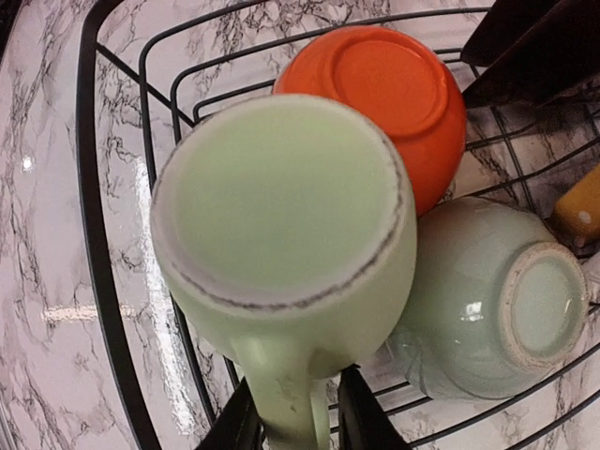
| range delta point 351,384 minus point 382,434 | 2.3 centimetres |
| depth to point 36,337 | 20.2 centimetres |
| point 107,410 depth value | 18.9 centimetres |
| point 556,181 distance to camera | 18.1 centimetres |
